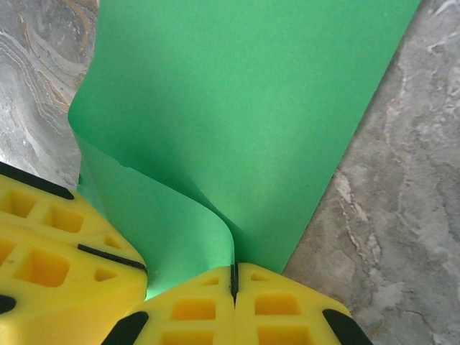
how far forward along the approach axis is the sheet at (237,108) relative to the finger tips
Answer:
It's 1.2 cm.
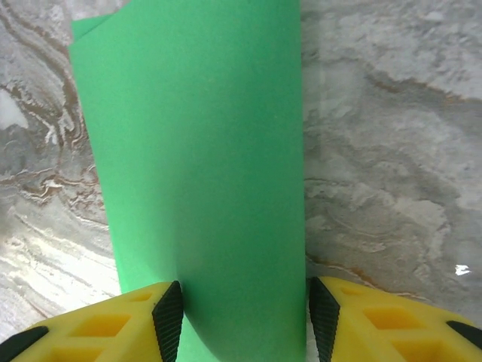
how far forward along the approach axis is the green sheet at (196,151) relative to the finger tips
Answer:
It's 1.4 cm.
